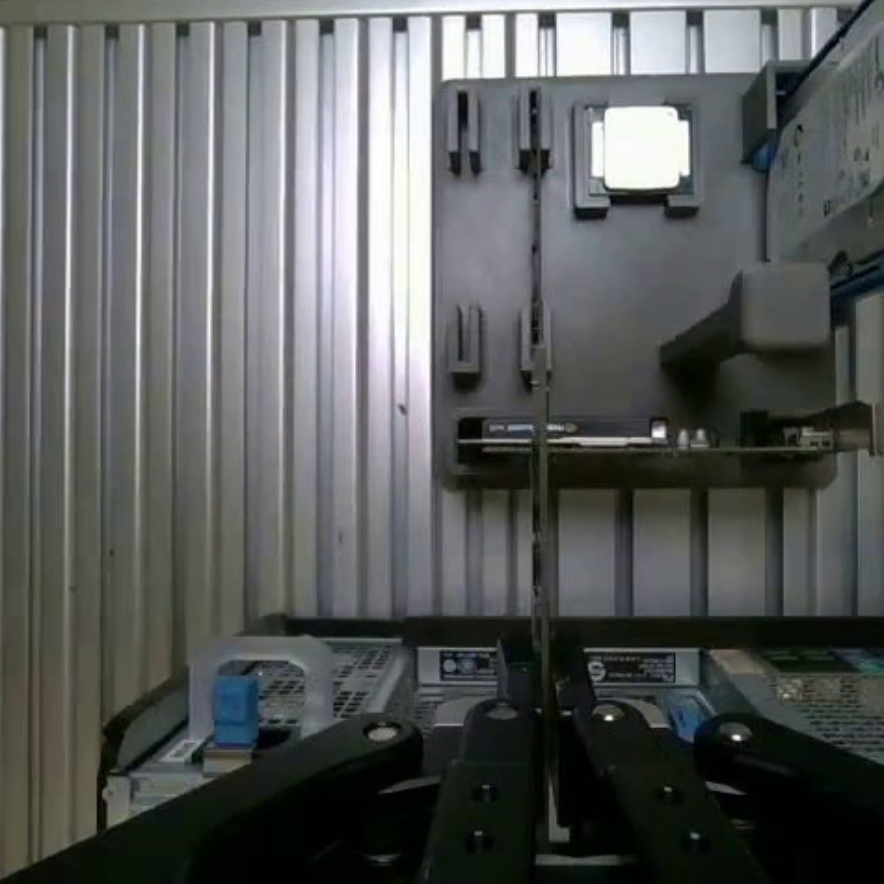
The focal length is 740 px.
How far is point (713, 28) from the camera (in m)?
0.388
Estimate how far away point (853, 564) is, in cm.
38.2
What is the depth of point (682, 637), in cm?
36.9
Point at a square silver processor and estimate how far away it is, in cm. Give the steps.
Location: (641, 144)
Opposite edges: (590, 148), (689, 148)
Span in pixels = 689 - 590 = 99 px
Physical span ~ 5.0 cm
Depth = focal length * physical span / span in pixels = 740 * 5.0 / 99 = 37.4 cm
